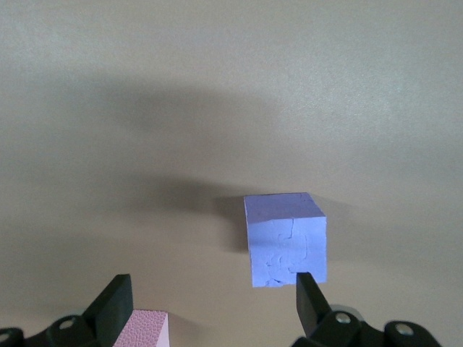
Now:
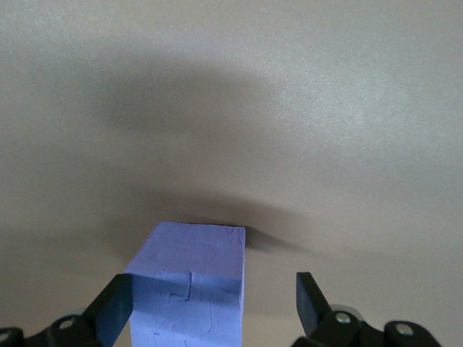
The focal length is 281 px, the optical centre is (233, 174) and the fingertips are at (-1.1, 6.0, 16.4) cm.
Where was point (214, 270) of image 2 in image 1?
[306, 215]
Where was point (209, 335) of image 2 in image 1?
[305, 261]
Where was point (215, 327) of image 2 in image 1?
[309, 255]
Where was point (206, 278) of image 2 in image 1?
[303, 220]
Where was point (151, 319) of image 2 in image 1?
[266, 255]
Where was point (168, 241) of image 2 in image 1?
[261, 205]
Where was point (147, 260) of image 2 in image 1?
[258, 215]
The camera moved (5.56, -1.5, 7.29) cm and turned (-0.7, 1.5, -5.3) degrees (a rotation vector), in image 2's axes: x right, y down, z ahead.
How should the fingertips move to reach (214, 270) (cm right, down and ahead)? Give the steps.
Same point in image 1: (306, 215)
Lens distortion: small
Corrected for the turn = (306, 215) rotated by (0.7, -1.5, 5.3) degrees = (294, 217)
Disparity in x = 294 - 214 = 80 px
Pixels from centre = 294 - 233 = 61 px
Depth = (focal length * move right - pixels from centre * move ahead) / disparity = (281 * 5.56 - 61 * 7.29) / 80 = (1562.36 - 444.69) / 80 = 1117.67 / 80 = 14.0 cm
Right of the camera = (x - centre x) * depth / focal length = (214 - 233) * 14.0 / 281 = -0.9 cm
Down from the camera = (y - centre y) * depth / focal length = (270 - 174) * 14.0 / 281 = 4.8 cm
From the fingertips = (right, down, depth) - fingertips = (-0.9, 4.8, 14.0) - (-1.1, 6.0, 16.4) = (0.2, -1.2, -2.4) cm
Between the fingers? maybe
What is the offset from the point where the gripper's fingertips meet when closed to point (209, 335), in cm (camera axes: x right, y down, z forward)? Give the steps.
Same point in image 1: (305, 261)
Lens distortion: small
Corrected for the turn = (305, 261) rotated by (0.7, -1.5, 5.3) degrees = (289, 263)
Disparity in x = 289 - 209 = 80 px
Pixels from centre = 289 - 233 = 56 px
Depth = (focal length * move right - pixels from centre * move ahead) / disparity = (281 * 5.56 - 56 * 7.29) / 80 = (1562.36 - 408.24) / 80 = 1154.12 / 80 = 14.4 cm
Right of the camera = (x - centre x) * depth / focal length = (209 - 233) * 14.4 / 281 = -1.2 cm
Down from the camera = (y - centre y) * depth / focal length = (335 - 174) * 14.4 / 281 = 8.3 cm
From the fingertips = (right, down, depth) - fingertips = (-1.2, 8.3, 14.4) - (-1.1, 6.0, 16.4) = (-0.1, 2.3, -2.0) cm
Between the fingers? no
